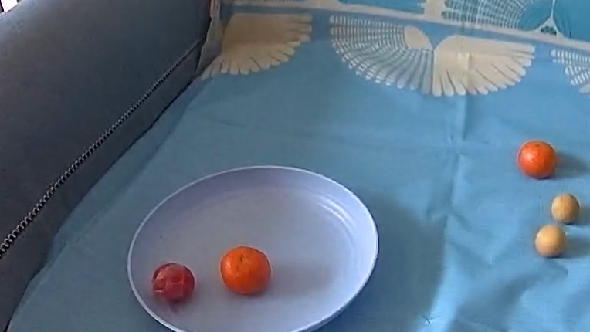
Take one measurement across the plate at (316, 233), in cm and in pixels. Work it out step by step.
Physical span ≈ 19.7 cm
Opposite edges: (128, 257), (376, 257)
Span in pixels = 376 − 128 = 248 px
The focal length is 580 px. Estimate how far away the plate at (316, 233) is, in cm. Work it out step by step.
Depth = focal length × physical span / span in pixels = 580 × 19.7 / 248 = 46.1 cm
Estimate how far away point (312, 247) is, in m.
0.47
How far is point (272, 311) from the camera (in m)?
0.43
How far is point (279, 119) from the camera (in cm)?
62.5
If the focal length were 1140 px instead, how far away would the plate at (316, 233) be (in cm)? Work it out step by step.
Depth = focal length × physical span / span in pixels = 1140 × 19.7 / 248 = 90.6 cm
